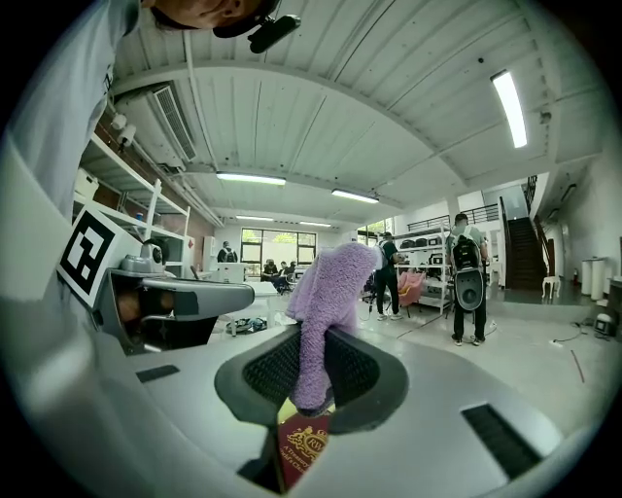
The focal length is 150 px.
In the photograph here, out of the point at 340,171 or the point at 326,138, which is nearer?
the point at 326,138

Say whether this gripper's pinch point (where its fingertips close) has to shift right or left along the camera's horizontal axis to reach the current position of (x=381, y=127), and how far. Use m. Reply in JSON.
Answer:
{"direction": "right", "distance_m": 0.985}

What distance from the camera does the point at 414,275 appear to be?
314.5 centimetres

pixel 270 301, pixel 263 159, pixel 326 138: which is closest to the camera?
pixel 270 301

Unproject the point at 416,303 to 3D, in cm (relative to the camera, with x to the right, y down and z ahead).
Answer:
(273.7, 144.3, 333.6)

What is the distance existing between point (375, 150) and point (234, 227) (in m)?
5.16

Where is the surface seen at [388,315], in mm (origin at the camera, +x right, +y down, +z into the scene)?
(1578, 1402, 2790)

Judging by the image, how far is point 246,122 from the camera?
1.57m

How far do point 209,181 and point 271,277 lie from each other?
3454mm

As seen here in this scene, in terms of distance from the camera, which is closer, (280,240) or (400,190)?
(400,190)

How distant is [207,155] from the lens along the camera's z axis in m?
2.08

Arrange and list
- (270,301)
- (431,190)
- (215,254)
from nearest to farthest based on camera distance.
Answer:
(270,301) → (431,190) → (215,254)

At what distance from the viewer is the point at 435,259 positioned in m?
2.87

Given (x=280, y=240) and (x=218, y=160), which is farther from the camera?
(x=280, y=240)

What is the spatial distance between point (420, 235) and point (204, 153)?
5308 mm

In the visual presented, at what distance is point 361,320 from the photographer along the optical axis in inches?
106.81

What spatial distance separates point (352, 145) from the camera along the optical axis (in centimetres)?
209.9

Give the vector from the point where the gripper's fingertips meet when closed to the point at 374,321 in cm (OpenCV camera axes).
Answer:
(119.6, 135.8, 250.5)

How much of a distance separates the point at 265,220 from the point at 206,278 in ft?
9.15

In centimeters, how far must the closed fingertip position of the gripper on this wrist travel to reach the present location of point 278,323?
283.9

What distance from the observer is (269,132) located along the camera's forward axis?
1.83 metres

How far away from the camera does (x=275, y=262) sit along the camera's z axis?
5.24 metres

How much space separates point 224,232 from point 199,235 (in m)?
1.14

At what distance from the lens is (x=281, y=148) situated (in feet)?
7.20

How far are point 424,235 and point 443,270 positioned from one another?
1.22 metres

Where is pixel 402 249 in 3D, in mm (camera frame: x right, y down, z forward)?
(2438, -25, 3682)

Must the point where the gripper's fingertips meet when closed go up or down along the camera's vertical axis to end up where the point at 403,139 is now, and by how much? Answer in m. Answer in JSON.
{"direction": "up", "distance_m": 1.832}
